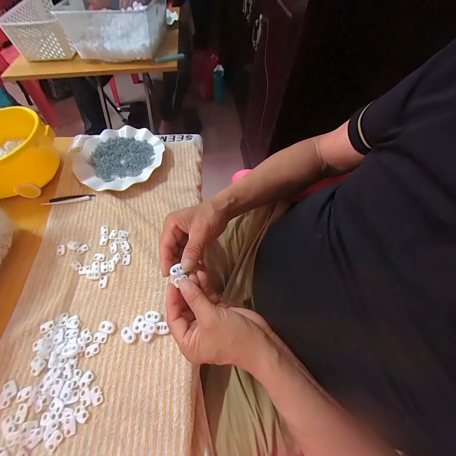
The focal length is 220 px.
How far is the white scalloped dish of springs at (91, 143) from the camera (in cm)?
47.2
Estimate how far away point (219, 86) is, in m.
1.363
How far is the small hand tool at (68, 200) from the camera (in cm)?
43.0
